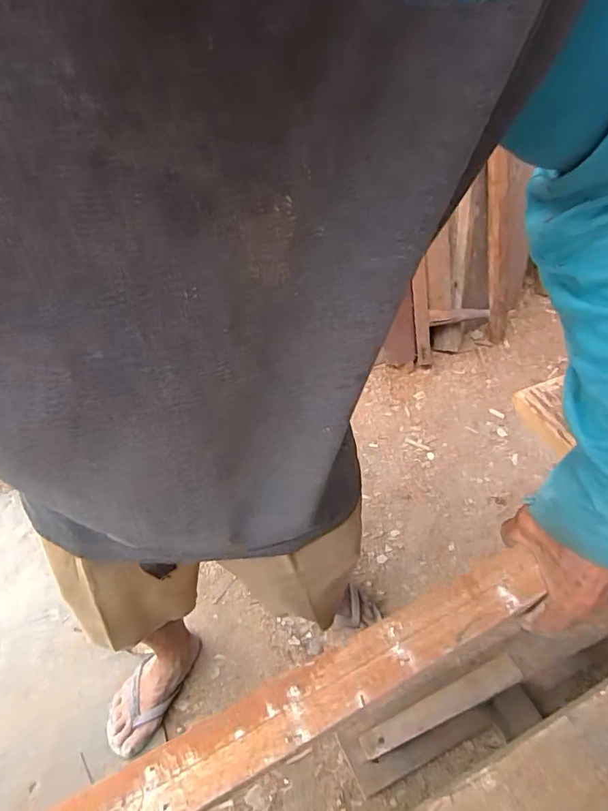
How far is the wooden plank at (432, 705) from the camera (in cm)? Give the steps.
Opposite edges: (363, 752), (516, 665)
True size ≈ 31.5 cm
Size in pixels = √((516 − 363)² + (752 − 665)²) = 176 px
Focal length ≈ 490 px
Distance = focal length × true size / size in pixels = 490 × 31.5 / 176 = 87.7 cm
